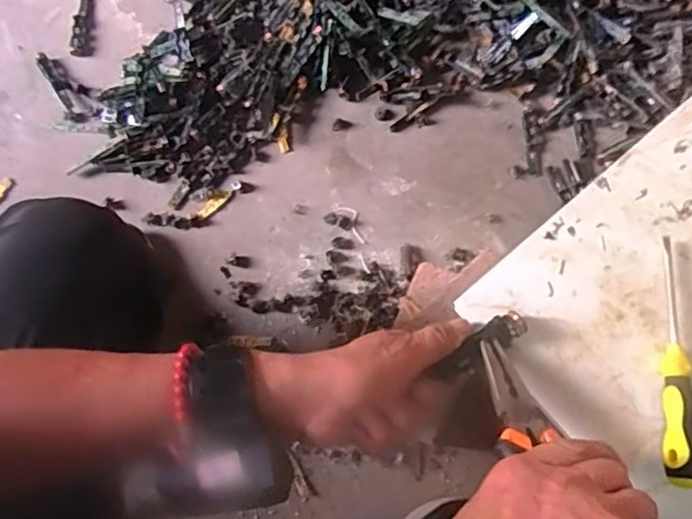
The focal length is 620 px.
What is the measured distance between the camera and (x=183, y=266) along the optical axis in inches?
33.28

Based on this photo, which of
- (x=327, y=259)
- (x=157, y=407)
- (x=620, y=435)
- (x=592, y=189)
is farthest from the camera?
(x=327, y=259)

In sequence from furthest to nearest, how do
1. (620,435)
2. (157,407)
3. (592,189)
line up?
(592,189), (620,435), (157,407)

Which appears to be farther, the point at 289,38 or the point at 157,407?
the point at 289,38

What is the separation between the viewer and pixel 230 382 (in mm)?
348

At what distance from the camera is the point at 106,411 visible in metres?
0.34

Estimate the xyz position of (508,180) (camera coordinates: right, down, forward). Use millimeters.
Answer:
(233, -113, 893)

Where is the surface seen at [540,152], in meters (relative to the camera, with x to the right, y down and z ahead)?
(0.282, -0.155, 0.903)

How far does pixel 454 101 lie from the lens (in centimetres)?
91.8

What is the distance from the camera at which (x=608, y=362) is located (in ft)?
1.32

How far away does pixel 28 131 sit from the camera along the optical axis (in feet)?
2.92

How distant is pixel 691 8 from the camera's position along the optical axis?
0.92 meters

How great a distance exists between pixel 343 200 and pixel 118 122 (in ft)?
1.11

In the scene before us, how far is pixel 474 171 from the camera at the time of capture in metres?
0.90

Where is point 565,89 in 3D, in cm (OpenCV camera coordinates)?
(32.1, -24.8, 90.9)

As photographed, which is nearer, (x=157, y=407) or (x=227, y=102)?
(x=157, y=407)

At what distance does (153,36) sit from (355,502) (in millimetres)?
720

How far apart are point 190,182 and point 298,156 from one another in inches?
6.24

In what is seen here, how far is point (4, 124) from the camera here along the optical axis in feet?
2.94

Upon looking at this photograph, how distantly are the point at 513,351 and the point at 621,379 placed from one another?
6.9 cm

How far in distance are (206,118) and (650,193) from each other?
631mm

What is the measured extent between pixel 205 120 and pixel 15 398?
0.62 m
